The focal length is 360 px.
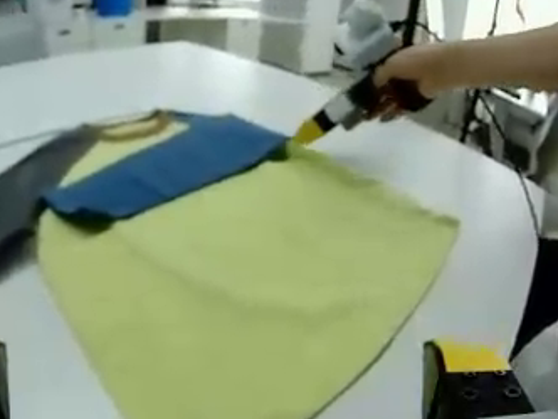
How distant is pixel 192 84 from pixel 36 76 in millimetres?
393

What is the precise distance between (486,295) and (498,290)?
0.075ft

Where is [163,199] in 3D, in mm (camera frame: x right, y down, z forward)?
(-108, -9, 324)

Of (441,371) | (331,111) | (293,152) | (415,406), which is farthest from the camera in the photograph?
(293,152)

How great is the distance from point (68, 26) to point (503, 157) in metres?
2.793

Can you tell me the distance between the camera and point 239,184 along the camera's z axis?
14.93 inches

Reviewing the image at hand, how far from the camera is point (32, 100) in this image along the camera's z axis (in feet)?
1.718

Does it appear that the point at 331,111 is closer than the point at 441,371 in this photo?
No

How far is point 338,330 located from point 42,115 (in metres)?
0.528

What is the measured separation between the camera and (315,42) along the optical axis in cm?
418.9

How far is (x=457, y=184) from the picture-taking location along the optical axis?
487 millimetres

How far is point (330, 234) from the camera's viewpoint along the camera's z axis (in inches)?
13.13

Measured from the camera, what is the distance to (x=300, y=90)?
2.505 ft

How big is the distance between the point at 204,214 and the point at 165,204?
0.039 m

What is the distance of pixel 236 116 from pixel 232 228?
0.269 m

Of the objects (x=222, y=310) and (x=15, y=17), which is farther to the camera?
(x=15, y=17)

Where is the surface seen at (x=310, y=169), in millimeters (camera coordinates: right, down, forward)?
(39, -49, 440)

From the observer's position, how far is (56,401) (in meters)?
0.151

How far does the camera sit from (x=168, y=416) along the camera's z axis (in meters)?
0.166

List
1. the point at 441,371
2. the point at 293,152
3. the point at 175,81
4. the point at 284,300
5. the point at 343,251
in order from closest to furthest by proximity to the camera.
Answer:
the point at 441,371, the point at 284,300, the point at 343,251, the point at 293,152, the point at 175,81

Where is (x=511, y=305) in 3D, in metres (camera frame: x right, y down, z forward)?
(0.233, 0.093, 0.287)

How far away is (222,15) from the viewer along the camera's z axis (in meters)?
2.805

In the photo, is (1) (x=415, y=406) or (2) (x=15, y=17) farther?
(2) (x=15, y=17)
